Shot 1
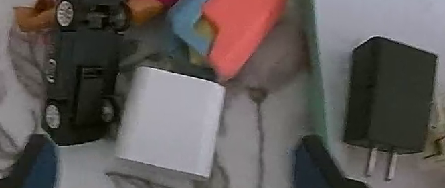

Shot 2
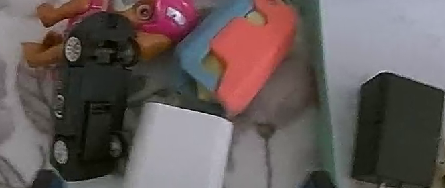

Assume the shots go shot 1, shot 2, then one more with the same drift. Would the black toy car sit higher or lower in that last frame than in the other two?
lower

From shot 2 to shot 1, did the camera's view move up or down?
down

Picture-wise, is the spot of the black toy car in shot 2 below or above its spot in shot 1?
below

